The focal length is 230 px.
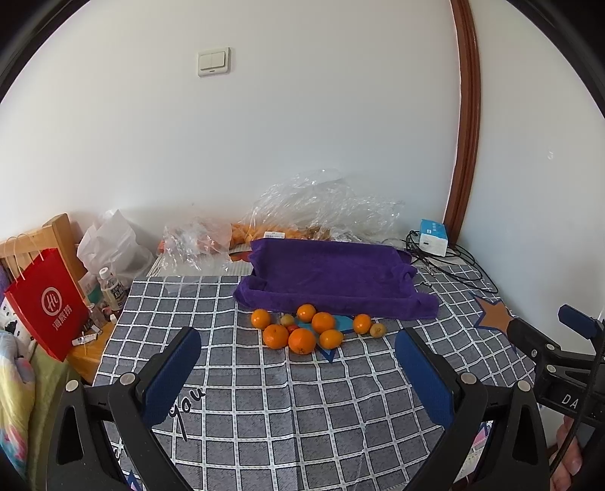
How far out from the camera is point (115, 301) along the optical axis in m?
0.455

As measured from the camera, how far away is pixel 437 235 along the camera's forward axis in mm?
593

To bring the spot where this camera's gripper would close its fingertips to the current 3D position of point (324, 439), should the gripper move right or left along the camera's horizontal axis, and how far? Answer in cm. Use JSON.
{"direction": "right", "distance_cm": 3.2}

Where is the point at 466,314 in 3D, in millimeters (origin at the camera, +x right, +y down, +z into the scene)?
(359, 112, 395)

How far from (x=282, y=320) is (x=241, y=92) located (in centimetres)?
56.7

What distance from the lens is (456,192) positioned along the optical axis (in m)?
0.649

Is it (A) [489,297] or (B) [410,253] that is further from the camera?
(B) [410,253]

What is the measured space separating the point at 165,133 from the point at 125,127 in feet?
0.501

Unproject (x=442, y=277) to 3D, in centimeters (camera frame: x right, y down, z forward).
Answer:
(36.8, 4.0, 51.3)

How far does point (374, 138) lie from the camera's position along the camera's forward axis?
1.911ft

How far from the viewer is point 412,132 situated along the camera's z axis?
57.4cm

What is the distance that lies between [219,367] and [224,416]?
0.270ft

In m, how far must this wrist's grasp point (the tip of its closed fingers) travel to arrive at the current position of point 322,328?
0.249

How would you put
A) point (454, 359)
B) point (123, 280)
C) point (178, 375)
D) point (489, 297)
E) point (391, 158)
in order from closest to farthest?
point (178, 375) → point (454, 359) → point (489, 297) → point (123, 280) → point (391, 158)

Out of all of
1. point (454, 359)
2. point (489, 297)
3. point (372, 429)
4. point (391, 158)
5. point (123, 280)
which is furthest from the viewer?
point (391, 158)

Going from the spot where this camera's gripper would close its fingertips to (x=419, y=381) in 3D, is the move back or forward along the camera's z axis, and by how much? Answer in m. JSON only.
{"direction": "back", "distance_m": 0.050}

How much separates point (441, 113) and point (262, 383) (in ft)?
2.843

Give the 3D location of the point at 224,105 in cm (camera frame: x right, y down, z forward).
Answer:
(-19.6, -41.8, 49.5)

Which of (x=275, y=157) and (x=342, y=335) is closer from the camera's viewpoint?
(x=342, y=335)

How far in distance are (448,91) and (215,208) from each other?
2.816ft

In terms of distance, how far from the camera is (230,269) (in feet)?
1.720

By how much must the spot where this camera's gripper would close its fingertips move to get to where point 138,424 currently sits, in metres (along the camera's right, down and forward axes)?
(-0.046, 0.012, -0.088)

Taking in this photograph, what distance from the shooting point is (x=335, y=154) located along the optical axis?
60.2 centimetres

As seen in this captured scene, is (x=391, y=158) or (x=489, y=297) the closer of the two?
(x=489, y=297)

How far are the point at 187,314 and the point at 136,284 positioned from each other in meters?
0.163

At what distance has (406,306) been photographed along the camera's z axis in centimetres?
39.5

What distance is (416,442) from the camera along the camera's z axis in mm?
208
